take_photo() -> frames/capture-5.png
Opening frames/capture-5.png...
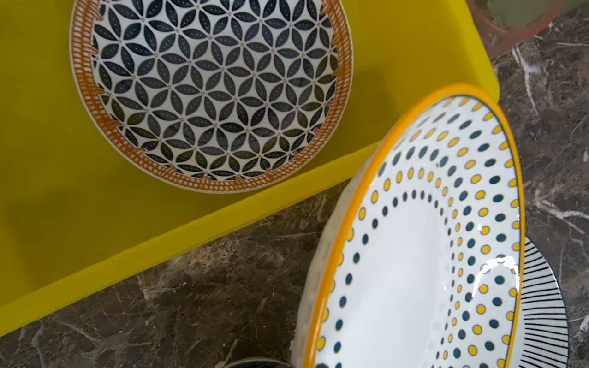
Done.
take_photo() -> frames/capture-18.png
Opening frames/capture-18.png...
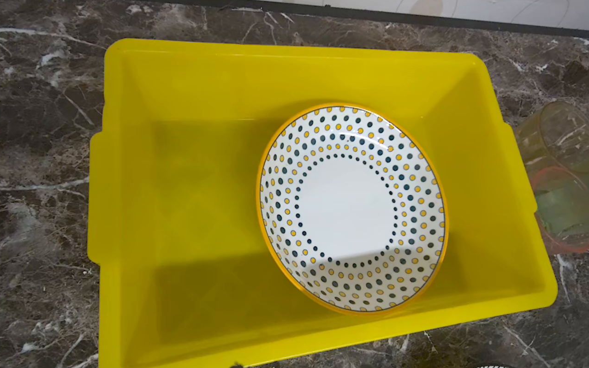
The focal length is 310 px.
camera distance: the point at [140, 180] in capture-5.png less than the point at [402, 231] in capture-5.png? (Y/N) N.
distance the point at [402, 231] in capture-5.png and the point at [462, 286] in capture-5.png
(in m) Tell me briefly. roughly 0.070 metres
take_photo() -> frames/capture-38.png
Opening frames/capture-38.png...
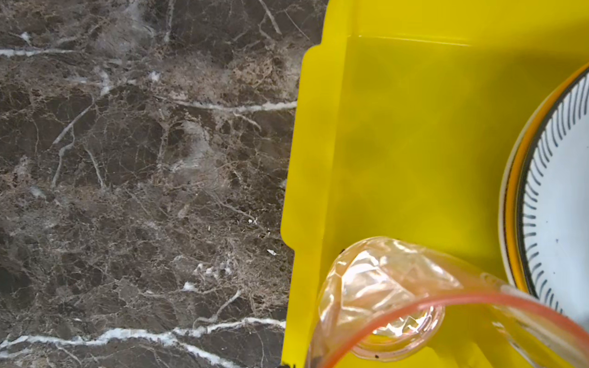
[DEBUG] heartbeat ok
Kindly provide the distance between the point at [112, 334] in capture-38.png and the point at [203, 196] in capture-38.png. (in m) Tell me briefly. About 0.124 metres.
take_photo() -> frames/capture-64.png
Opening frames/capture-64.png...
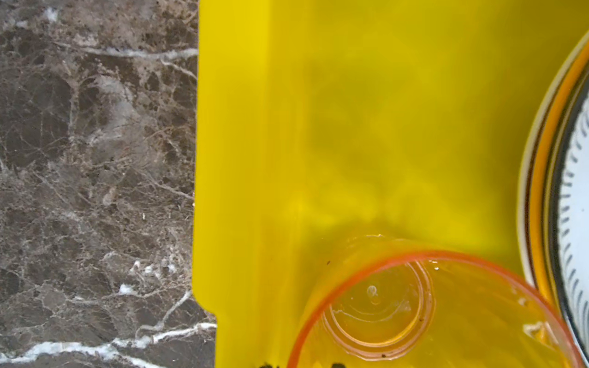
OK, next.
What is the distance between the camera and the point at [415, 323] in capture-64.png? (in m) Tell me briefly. Around 0.160 metres.
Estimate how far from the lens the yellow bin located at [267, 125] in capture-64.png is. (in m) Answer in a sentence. It's about 0.088 metres away.
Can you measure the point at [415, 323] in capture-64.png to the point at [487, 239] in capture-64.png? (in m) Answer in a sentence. I get 0.058 metres.
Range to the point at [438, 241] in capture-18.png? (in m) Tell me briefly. Somewhere near 0.316 metres.
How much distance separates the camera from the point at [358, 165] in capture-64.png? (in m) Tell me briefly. 0.175 metres from the camera.
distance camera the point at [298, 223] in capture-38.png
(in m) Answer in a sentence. It's 0.138 metres away.
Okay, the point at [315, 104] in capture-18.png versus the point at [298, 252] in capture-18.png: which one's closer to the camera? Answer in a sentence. That's the point at [298, 252] in capture-18.png.
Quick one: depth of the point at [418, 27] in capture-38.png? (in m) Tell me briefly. Approximately 0.223 metres.
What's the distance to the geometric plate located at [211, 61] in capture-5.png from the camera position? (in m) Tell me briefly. Depth: 0.264 metres.
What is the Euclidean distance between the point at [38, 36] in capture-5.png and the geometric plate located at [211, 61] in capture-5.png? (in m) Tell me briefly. Around 0.135 metres.
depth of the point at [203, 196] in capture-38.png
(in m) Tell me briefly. About 0.247 metres.
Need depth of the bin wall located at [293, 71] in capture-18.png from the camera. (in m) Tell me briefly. 0.304 metres, roughly.
